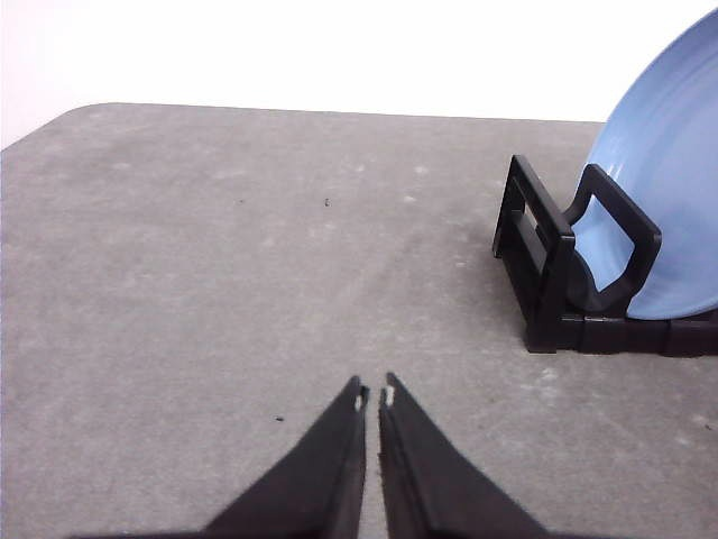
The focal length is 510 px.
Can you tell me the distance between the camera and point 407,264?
1.270 feet

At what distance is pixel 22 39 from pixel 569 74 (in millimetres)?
719

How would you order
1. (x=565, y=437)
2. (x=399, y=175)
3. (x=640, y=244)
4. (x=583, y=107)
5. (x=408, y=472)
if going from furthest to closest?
(x=583, y=107), (x=399, y=175), (x=640, y=244), (x=565, y=437), (x=408, y=472)

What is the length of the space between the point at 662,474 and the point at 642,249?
117 mm

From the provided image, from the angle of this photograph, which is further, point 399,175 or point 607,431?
point 399,175

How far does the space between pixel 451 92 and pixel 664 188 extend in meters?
0.404

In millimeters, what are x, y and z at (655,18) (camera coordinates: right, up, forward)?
(355, 315, 644)

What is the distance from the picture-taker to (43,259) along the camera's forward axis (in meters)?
0.372

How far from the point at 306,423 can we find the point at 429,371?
76mm

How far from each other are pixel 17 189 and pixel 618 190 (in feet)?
1.650

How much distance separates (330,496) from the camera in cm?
7.6

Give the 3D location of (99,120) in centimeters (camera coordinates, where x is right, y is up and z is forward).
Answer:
(-34.3, 18.5, 64.2)

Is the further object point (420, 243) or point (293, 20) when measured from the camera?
point (293, 20)

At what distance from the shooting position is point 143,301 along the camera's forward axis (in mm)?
335

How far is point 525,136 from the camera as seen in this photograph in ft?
2.156

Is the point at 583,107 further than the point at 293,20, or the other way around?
the point at 583,107

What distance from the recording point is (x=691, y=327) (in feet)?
0.971

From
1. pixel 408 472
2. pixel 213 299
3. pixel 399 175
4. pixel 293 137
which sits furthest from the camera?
pixel 293 137

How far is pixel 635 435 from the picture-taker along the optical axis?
0.259 metres

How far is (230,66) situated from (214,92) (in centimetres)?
4.3

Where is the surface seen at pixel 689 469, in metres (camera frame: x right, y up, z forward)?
(0.149, -0.095, 0.242)

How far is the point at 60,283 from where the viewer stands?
348 millimetres

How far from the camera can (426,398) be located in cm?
27.4
